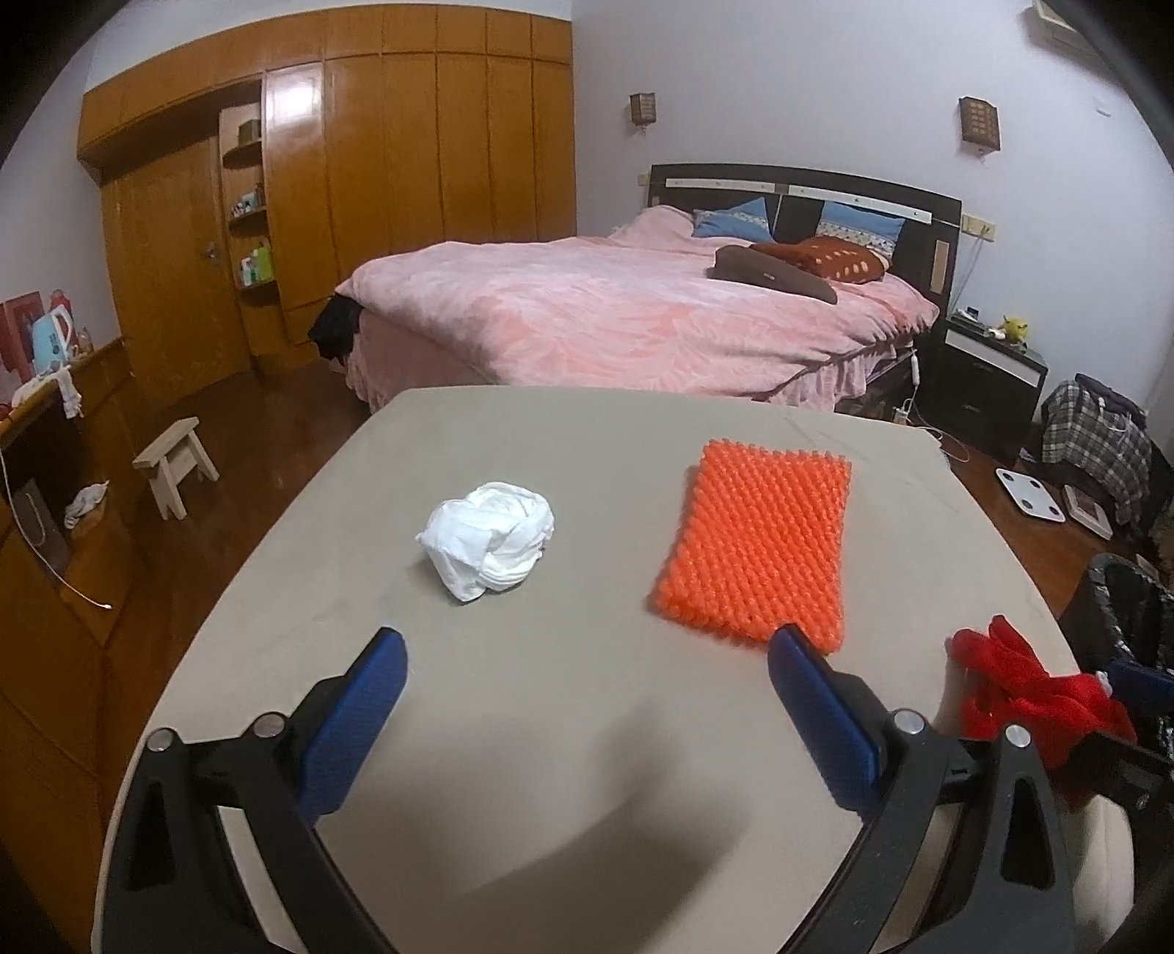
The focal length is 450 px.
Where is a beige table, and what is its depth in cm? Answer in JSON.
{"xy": [558, 734], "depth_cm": 16.8}
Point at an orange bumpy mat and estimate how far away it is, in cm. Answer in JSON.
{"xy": [760, 544], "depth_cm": 23.6}
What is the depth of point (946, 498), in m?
0.29
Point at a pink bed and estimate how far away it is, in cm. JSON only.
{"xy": [624, 316], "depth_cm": 62.4}
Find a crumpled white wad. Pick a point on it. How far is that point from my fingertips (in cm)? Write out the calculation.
Where the fingertips would meet: at (586, 617), depth ≈ 13.1 cm
Crumpled white wad: at (489, 540), depth ≈ 21.0 cm
Ahead = object depth - fingertip depth = 21.0 - 13.1 = 7.9 cm
Right of the fingertips ≈ -4.6 cm
Down from the fingertips ≈ -1.6 cm
Distance = sqrt(ahead^2 + right^2 + down^2) = sqrt(7.9^2 + (-4.6)^2 + (-1.6)^2) = 9.3 cm
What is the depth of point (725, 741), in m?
0.16
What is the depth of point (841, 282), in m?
1.26
